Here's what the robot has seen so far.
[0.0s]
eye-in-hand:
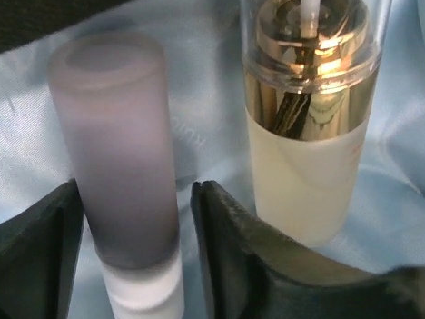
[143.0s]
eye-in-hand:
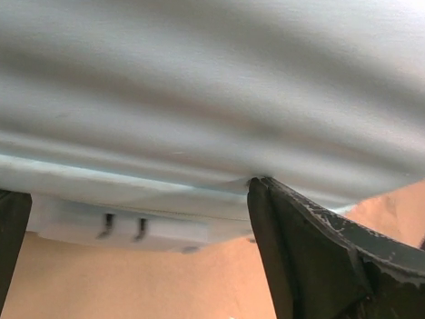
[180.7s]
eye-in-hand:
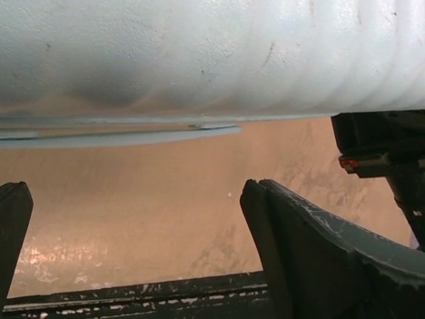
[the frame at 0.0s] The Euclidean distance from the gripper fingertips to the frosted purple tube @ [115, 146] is 52 millimeters.
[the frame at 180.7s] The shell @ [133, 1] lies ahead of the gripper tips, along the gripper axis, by 8 millimeters.
